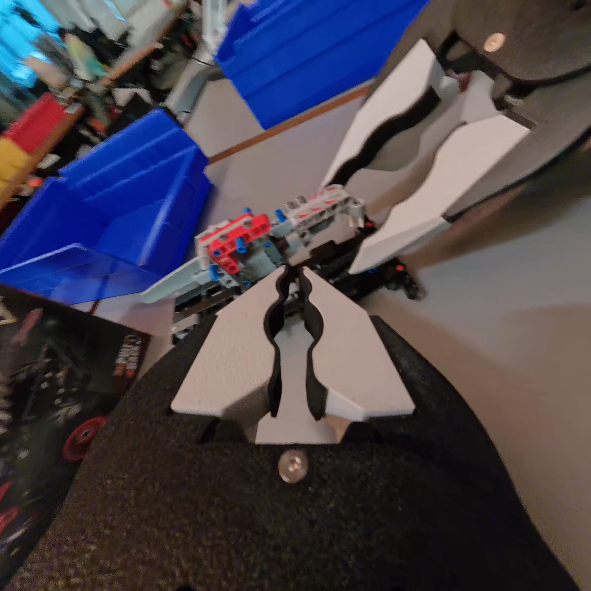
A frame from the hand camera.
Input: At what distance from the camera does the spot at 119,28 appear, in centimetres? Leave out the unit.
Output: 473.1
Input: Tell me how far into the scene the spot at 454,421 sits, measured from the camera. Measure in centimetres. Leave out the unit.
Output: 6.2
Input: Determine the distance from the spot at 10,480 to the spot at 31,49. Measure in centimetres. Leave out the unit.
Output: 771.7
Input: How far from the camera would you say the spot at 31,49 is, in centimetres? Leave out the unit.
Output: 445.1
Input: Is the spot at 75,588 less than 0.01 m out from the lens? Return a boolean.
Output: False
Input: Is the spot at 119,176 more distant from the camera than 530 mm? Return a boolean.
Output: False
